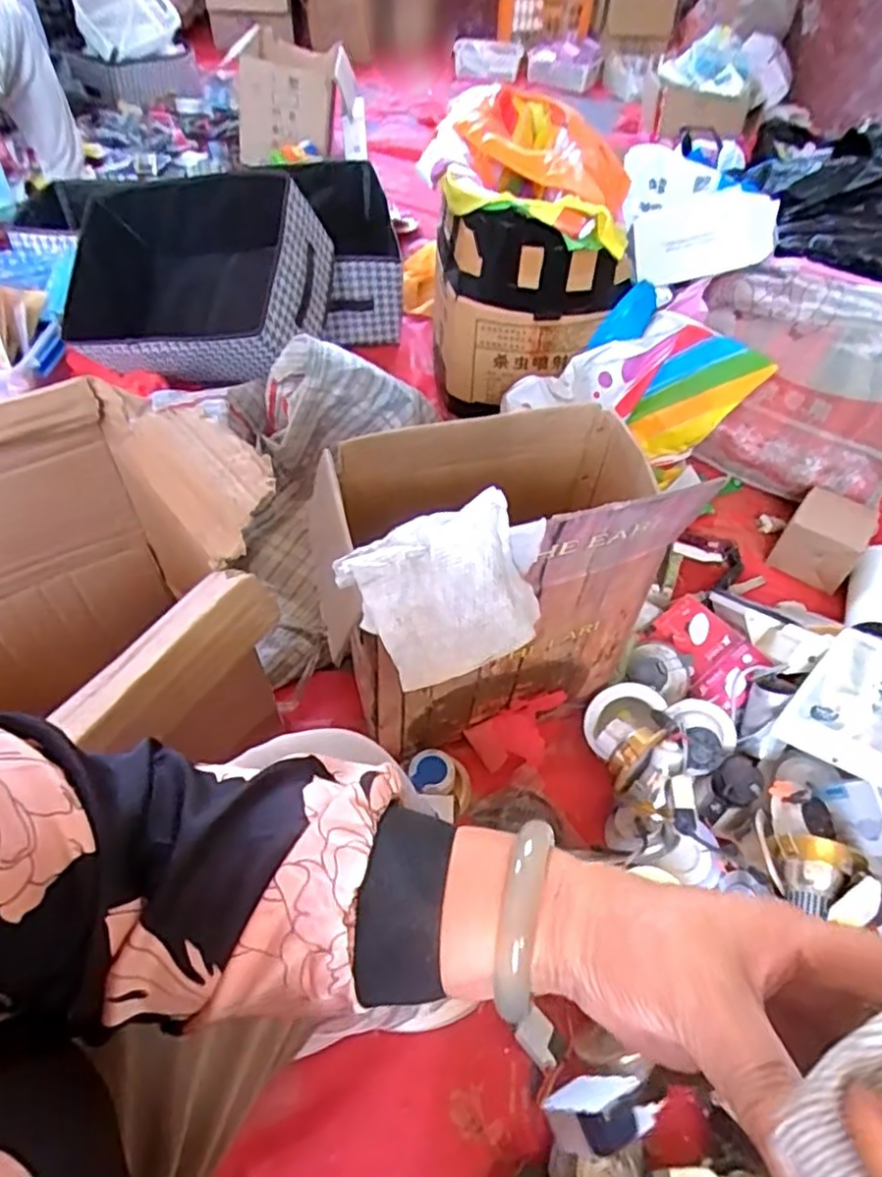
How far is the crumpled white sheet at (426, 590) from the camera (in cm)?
50.9
